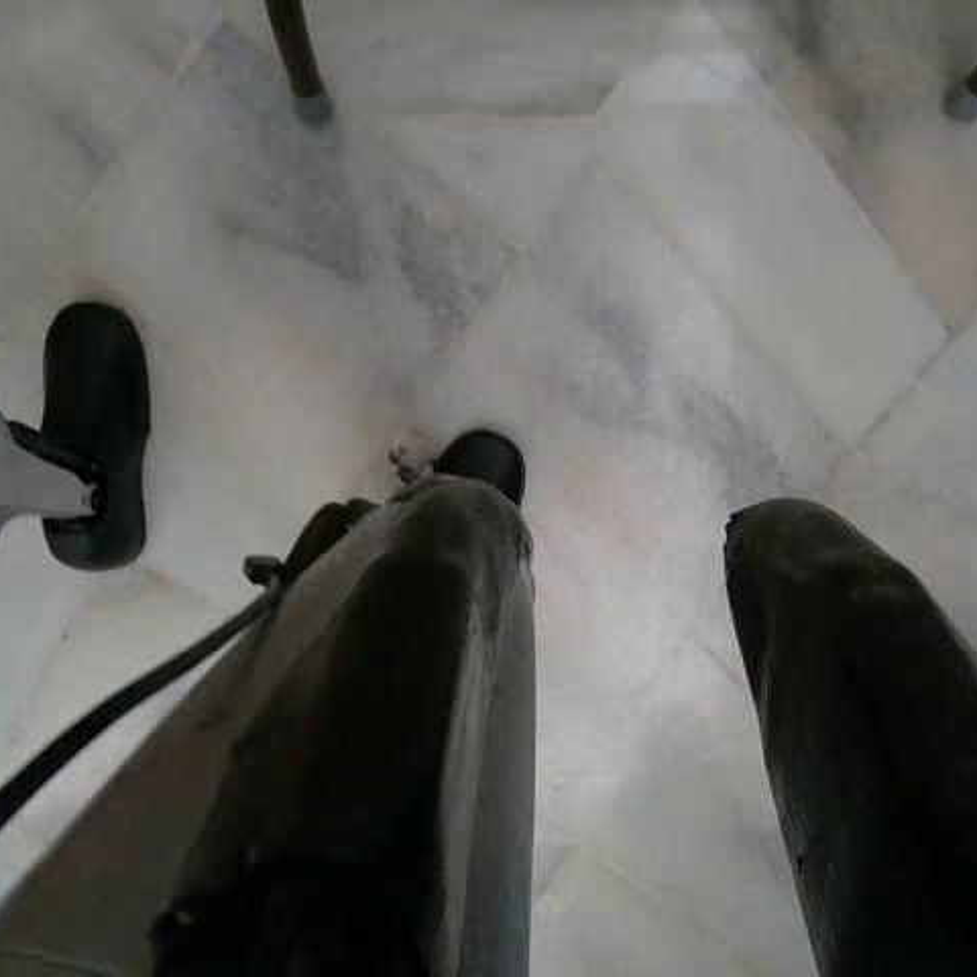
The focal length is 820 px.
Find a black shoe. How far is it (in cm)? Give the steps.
Location: (485, 456)
Edge pixels: (451, 445), (524, 476)
Apparent size = sqrt((524 - 451)**2 + (476 - 445)**2) = 79 px
Actual size ~ 6.1 cm
Depth = focal length * actual size / apparent size = 820 * 6.1 / 79 = 63.3 cm
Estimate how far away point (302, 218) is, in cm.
61.4
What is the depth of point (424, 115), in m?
0.607
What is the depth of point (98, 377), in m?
0.597
